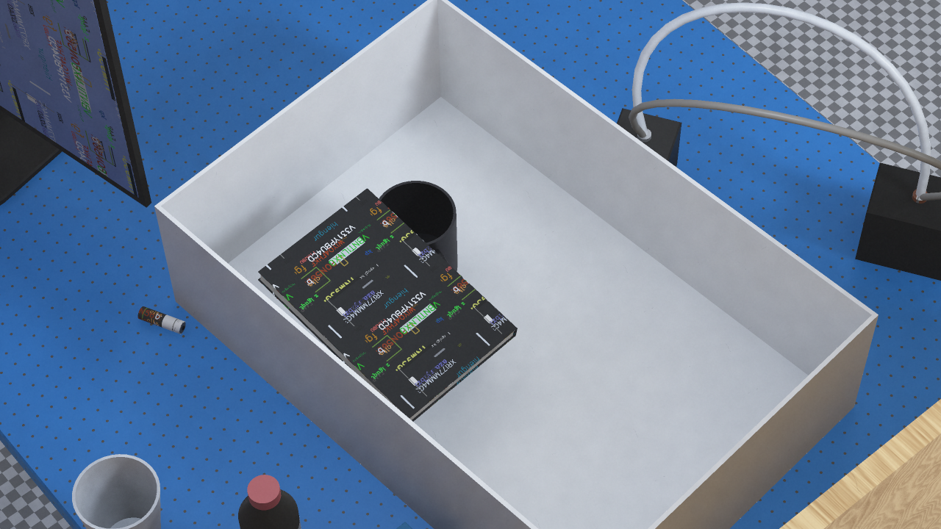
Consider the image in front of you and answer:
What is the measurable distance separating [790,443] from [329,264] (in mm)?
491

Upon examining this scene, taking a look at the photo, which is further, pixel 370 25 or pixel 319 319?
pixel 370 25

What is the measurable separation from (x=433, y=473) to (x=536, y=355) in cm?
25.4

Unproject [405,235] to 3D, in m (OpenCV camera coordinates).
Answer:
(-0.066, -0.030, 2.143)

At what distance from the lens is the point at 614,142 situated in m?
2.18

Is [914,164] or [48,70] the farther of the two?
[914,164]

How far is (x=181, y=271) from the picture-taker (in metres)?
2.17

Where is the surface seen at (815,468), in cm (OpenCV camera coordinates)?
(34.7, 20.5, 211.8)

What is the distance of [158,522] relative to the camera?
2024 mm

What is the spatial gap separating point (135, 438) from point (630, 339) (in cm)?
52.2

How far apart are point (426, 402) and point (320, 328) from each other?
131mm

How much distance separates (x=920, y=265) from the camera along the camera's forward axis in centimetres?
223.7

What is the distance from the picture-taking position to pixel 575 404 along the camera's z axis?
2.16 m

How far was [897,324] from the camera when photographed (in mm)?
2217

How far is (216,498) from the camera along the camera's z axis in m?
2.10

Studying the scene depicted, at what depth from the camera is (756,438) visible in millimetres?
1962

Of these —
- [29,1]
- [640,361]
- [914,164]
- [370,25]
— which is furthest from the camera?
[914,164]
